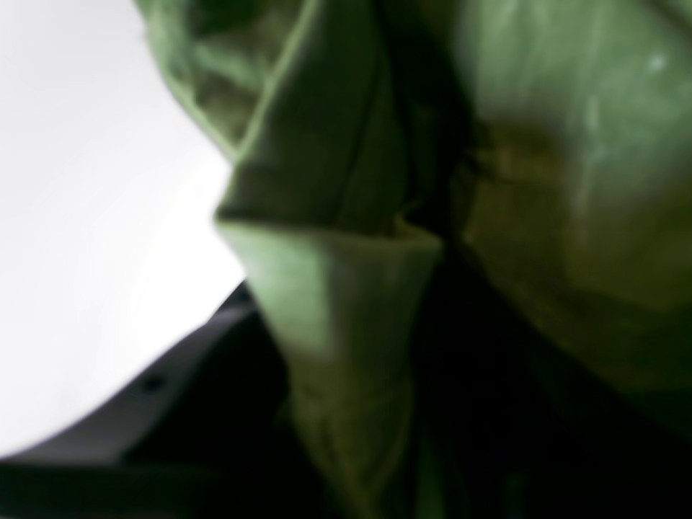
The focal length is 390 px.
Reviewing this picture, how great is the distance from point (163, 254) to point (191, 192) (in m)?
0.035

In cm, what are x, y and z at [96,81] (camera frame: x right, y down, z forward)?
(-10.8, -7.8, 17.6)

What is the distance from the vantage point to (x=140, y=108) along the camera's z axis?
17.0cm

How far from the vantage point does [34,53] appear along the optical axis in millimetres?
186

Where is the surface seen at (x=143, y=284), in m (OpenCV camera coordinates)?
(-0.097, 0.012, 0.193)

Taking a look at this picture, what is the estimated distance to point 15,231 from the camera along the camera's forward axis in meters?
0.225

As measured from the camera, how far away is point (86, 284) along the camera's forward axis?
0.211 meters

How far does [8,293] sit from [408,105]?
0.880ft

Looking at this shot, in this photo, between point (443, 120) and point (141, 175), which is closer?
point (443, 120)

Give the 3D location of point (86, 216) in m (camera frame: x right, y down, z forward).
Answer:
(-0.127, -0.021, 0.198)

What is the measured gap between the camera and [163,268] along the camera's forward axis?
0.185 metres

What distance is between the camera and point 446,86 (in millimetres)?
111

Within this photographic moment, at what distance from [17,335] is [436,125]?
28.4 centimetres

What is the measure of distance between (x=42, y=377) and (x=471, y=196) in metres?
0.280

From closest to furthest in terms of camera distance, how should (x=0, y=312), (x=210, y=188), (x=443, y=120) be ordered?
(x=443, y=120) → (x=210, y=188) → (x=0, y=312)

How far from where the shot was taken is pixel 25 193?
21.3 centimetres

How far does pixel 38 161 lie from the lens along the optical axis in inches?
7.96

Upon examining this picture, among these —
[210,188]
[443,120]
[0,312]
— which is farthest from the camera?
[0,312]

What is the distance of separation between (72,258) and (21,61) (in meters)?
0.096

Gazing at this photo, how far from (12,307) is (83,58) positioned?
0.539 feet

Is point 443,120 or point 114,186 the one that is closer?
point 443,120

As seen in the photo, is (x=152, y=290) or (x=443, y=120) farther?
(x=152, y=290)

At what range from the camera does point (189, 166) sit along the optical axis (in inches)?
6.55
